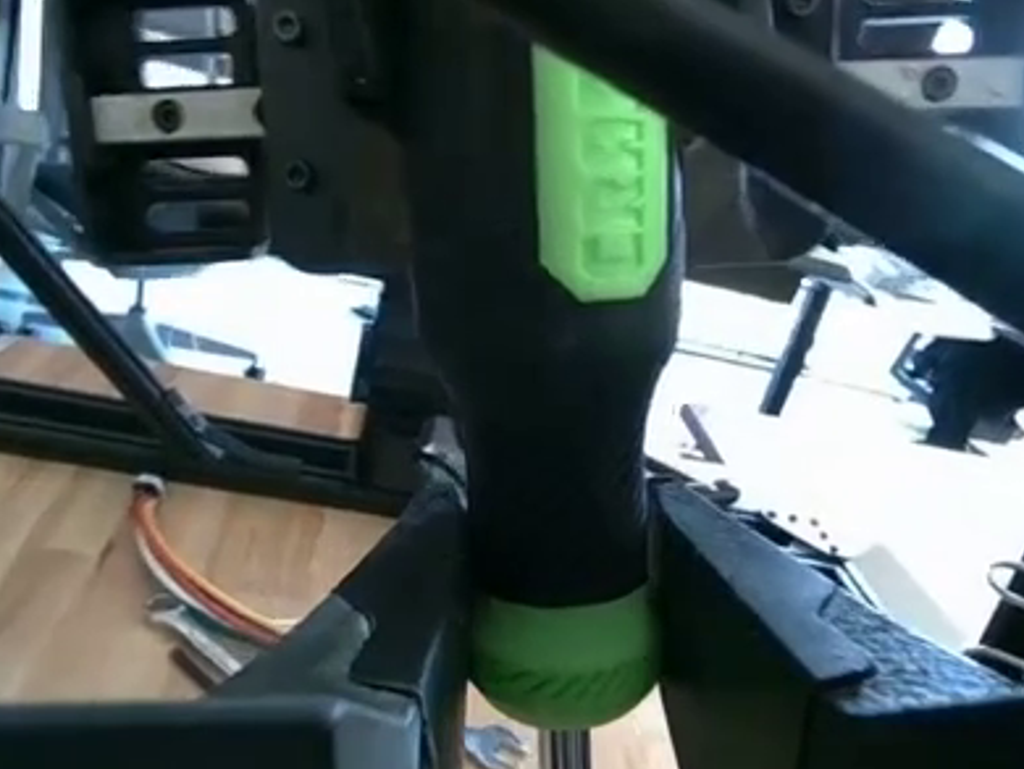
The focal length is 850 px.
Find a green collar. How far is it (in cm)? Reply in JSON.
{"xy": [560, 649], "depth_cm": 8.9}
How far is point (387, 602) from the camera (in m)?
0.07
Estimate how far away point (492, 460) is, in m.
0.09
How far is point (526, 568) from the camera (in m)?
0.09
